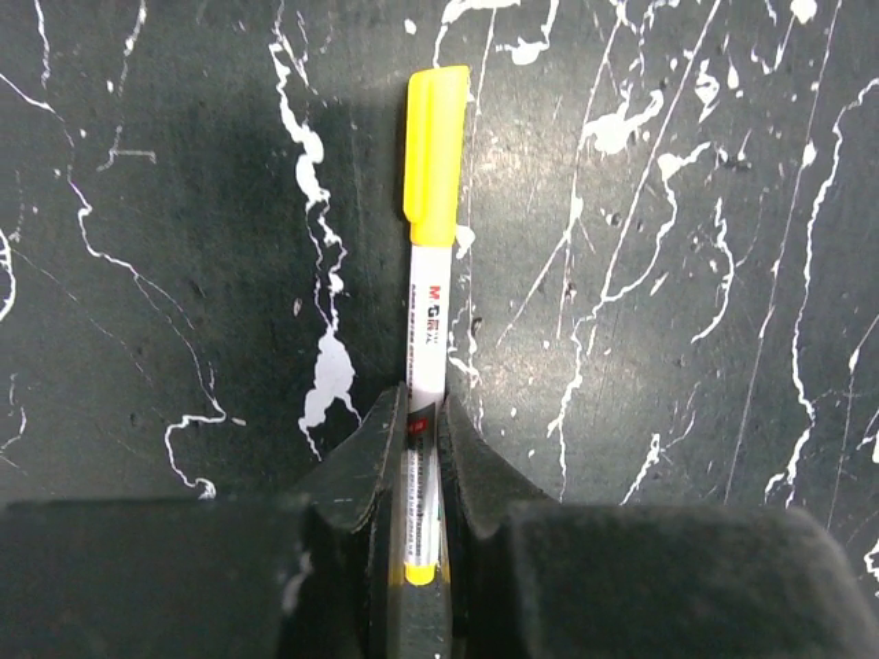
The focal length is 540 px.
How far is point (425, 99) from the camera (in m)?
0.11
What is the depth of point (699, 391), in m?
0.16
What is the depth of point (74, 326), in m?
0.14
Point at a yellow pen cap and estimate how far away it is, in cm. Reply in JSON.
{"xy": [437, 89], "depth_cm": 11.0}
